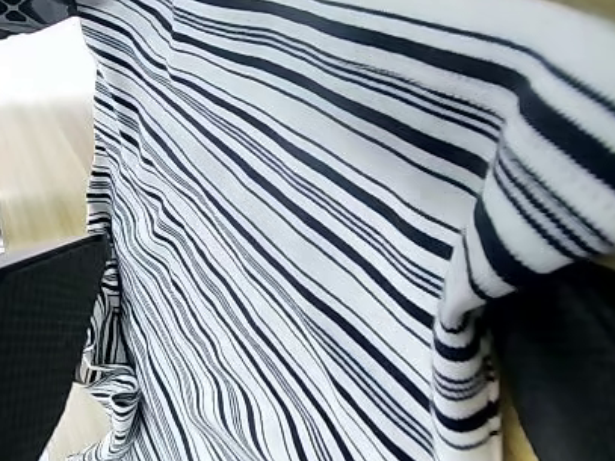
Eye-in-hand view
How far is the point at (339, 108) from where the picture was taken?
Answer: 0.113 m
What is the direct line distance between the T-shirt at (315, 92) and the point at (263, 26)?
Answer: 0.033 m
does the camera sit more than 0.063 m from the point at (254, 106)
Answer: yep
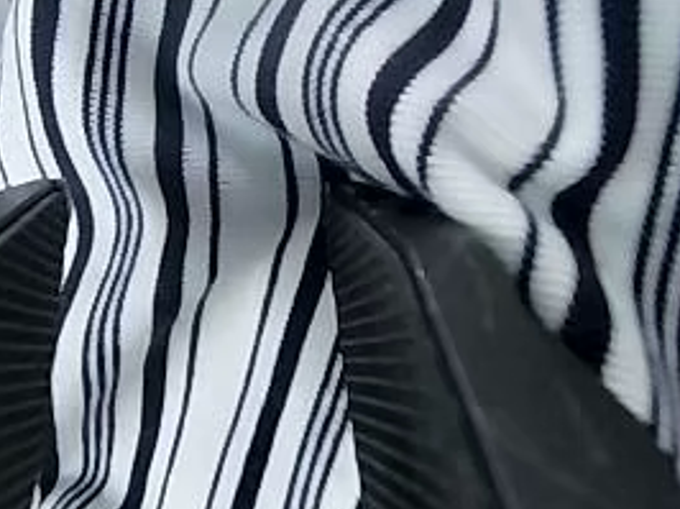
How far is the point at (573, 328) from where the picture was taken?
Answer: 0.078 m
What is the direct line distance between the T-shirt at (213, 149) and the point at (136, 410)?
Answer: 0.045 m
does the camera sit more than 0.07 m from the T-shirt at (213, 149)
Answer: yep
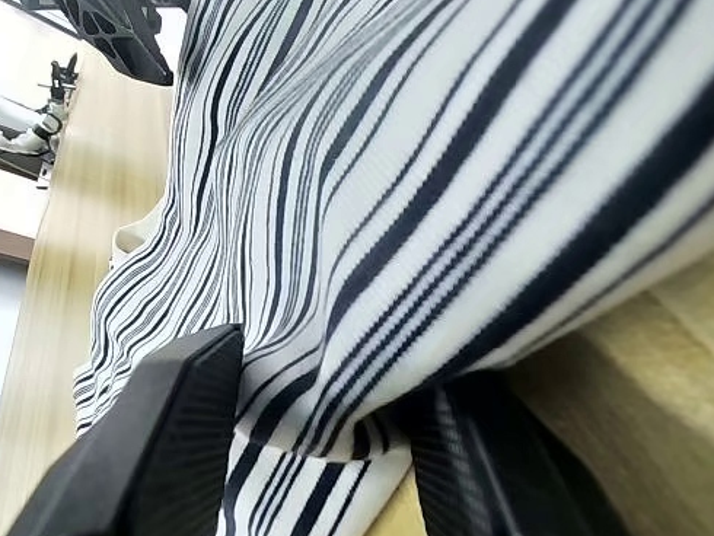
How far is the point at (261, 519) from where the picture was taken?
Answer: 0.109 m
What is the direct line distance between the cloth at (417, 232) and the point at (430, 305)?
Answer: 0.012 m
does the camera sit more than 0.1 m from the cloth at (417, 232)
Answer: nope
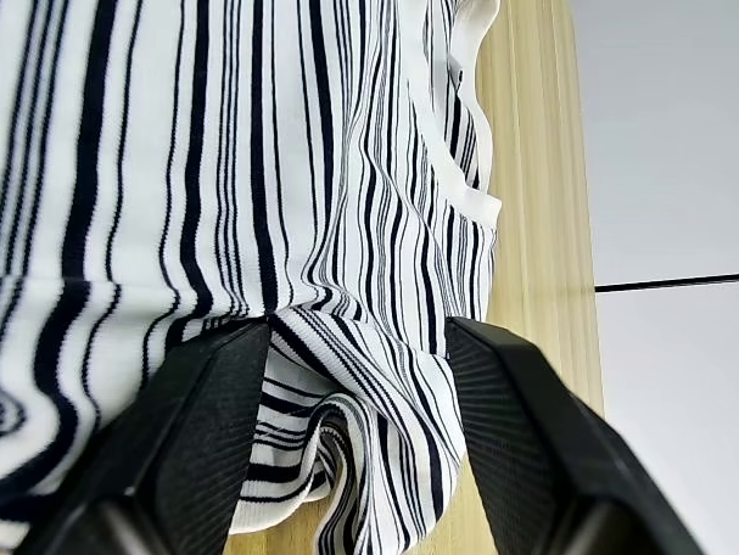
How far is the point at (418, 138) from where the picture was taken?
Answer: 0.202 m
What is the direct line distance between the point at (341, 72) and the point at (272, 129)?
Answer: 0.046 m
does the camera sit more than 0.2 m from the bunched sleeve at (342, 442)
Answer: nope
